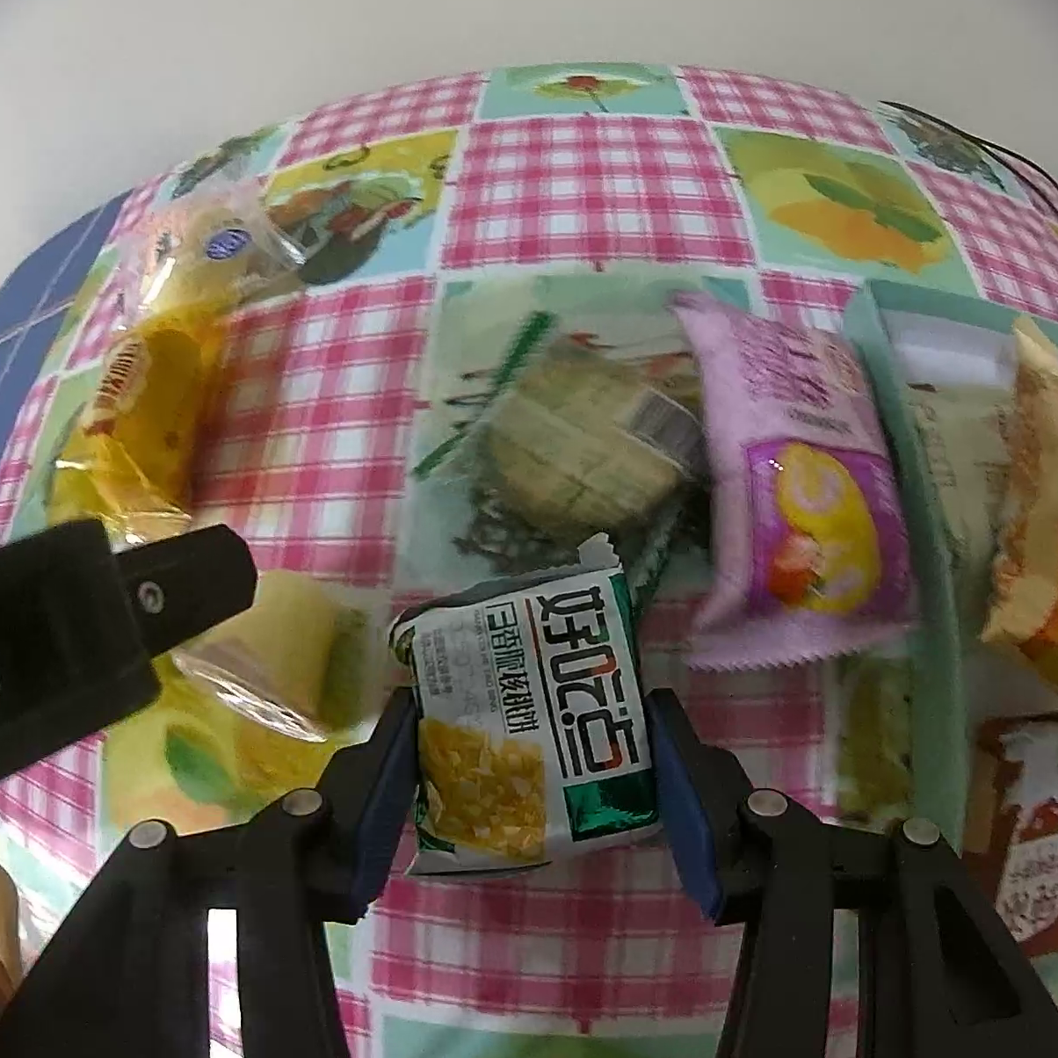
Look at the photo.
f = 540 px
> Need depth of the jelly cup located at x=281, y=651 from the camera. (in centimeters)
12.0 cm.
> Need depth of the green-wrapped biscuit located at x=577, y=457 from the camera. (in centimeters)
13.3 cm.
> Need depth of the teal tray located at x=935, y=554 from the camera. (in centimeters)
10.6 cm.
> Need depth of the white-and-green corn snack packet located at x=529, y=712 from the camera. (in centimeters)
10.7 cm.
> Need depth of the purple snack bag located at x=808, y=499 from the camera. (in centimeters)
10.3 cm.
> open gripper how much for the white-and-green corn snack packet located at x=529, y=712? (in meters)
0.046 m.
